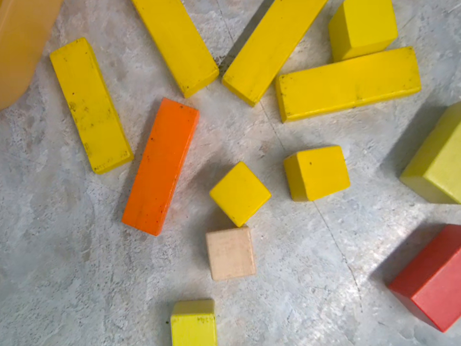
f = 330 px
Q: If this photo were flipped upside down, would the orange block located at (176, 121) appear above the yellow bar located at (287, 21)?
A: yes
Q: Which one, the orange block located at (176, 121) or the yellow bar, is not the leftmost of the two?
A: the yellow bar
